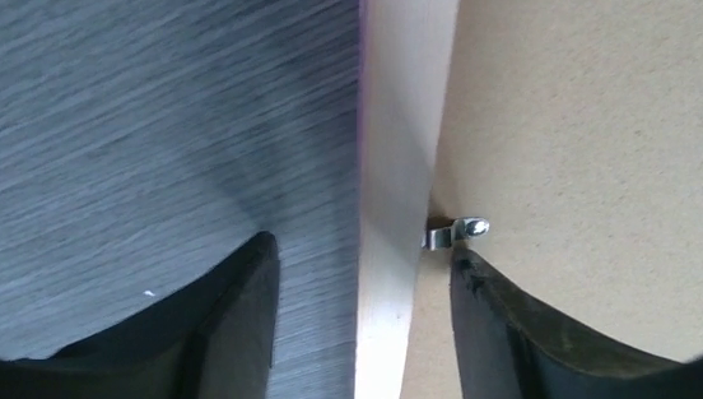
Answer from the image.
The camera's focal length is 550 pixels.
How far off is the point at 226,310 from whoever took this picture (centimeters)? It's about 9.5 cm away.
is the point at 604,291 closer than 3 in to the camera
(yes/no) No.
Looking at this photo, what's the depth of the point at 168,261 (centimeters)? Looks like 16.0 cm.
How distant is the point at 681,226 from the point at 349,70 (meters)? Approximately 0.116 m.
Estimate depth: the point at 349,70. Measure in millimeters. 120 mm, roughly.
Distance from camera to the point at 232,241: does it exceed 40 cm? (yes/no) No.
